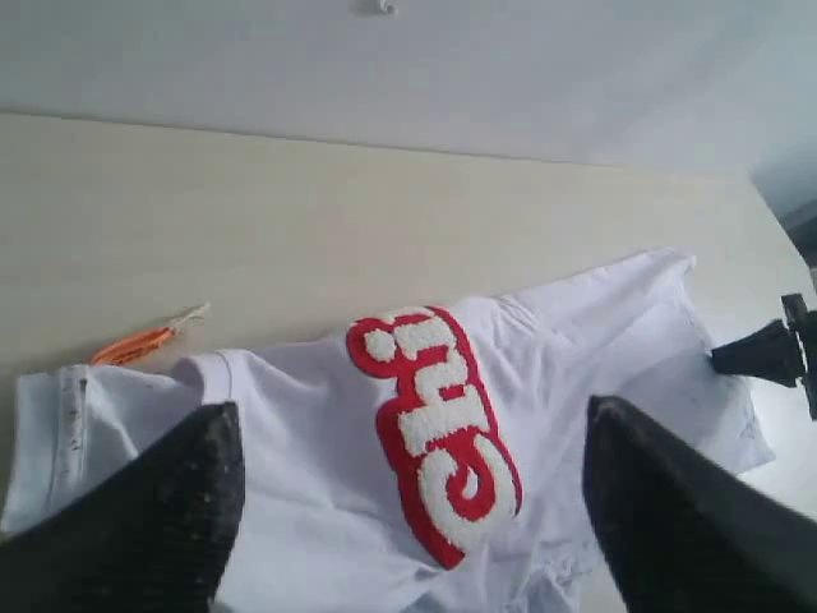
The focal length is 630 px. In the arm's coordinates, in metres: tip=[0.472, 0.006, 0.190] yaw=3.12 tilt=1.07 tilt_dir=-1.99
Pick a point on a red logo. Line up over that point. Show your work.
Red logo: at (438, 431)
Going straight down, the gripper lands at: (111, 582)
Error right in the image ≈ 0.171 m
Error up in the image ≈ 0.098 m
Image right, in the arm's axes = (cos(yaw), sin(yaw)) = (cos(3.12), sin(3.12)) = (-1.000, 0.022)
Image up, in the arm's axes = (-sin(yaw), cos(yaw)) = (-0.022, -1.000)
Move = error right × image right + error up × image up = 0.171 × (-1.000, 0.022) + 0.098 × (-0.022, -1.000) = (-0.173, -0.094) m
Goal = tip + move = (0.472, 0.006) + (-0.173, -0.094) = (0.299, -0.088) m
Distance to move = √((-0.173)² + (-0.094)²) = 0.197 m
Lined up already (within 0.02 m)? 0.197 ≥ 0.02, so no
